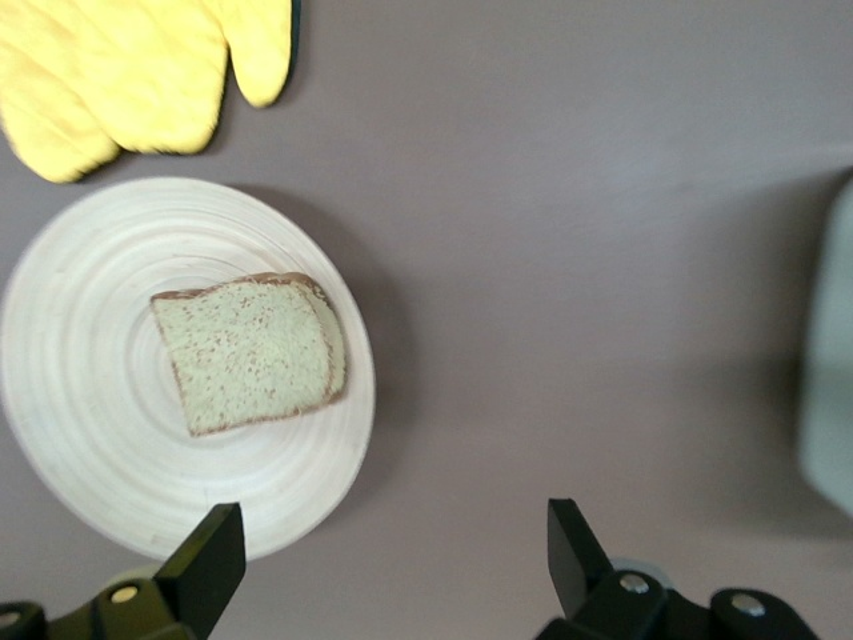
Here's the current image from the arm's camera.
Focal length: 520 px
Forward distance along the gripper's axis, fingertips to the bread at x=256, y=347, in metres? I'd say 0.227 m.
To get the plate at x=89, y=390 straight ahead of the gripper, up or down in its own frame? You'd move down.
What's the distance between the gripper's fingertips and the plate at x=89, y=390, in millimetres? About 372 mm from the plate at x=89, y=390.
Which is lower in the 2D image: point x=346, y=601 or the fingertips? Point x=346, y=601 is lower in the 2D image.
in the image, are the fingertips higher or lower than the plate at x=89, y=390 The fingertips are lower in the image.
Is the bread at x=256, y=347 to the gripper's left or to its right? Easy: left.
